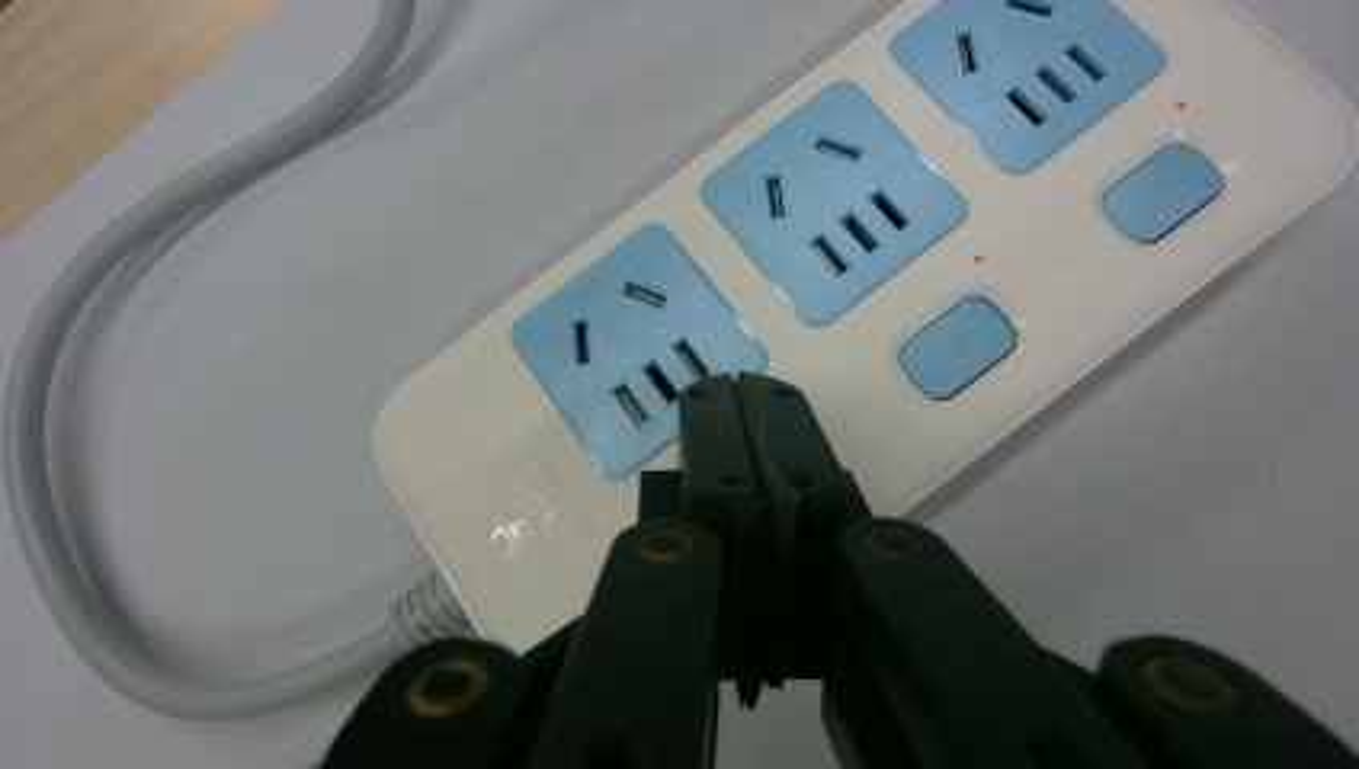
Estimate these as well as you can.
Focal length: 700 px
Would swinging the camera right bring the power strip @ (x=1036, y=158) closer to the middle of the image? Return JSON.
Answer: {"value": "yes"}
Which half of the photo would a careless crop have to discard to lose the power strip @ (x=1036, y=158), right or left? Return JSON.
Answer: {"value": "right"}
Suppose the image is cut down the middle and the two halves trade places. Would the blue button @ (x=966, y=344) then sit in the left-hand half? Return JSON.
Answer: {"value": "yes"}
